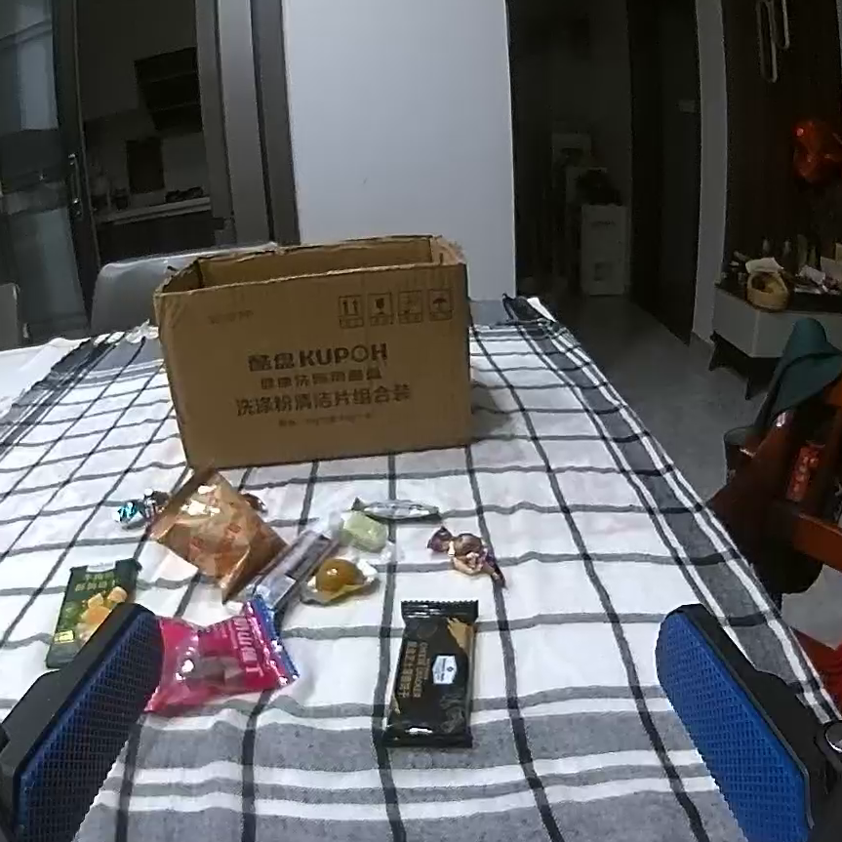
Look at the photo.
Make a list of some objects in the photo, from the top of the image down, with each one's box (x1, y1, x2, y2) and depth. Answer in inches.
cardboard box: [154, 236, 471, 468], 17.1 in
gray chair: [90, 242, 275, 335], 37.1 in
wrapped candy: [116, 491, 169, 527], 16.1 in
wrapped candy: [353, 499, 441, 523], 15.6 in
wrapped candy: [428, 526, 504, 586], 13.5 in
wrapped candy: [306, 556, 379, 605], 13.2 in
green snack packet: [45, 559, 138, 668], 12.8 in
wrapped candy: [147, 598, 299, 712], 10.9 in
black snack packet: [383, 601, 478, 746], 9.9 in

